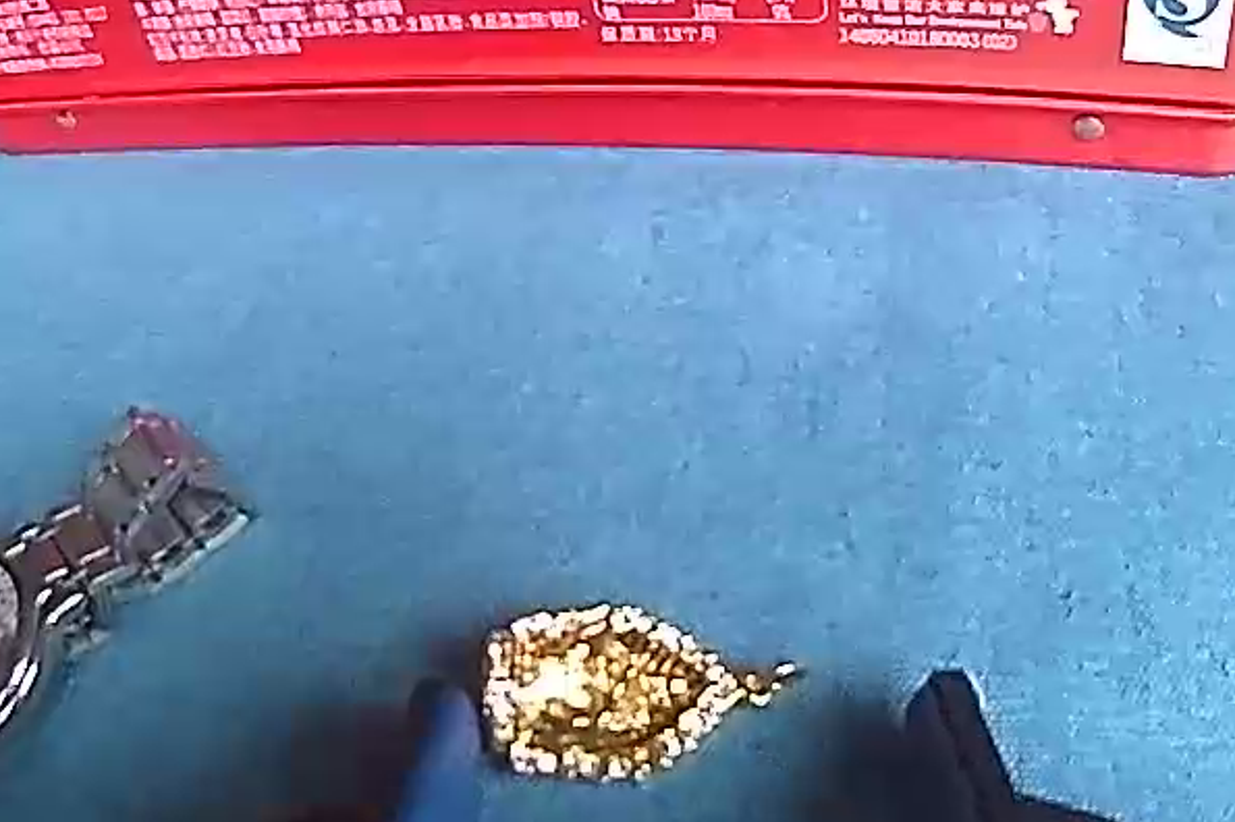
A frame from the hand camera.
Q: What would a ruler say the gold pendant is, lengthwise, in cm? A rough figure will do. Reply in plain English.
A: Estimated 3cm.
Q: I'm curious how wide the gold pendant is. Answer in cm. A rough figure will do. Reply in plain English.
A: Something like 2cm.
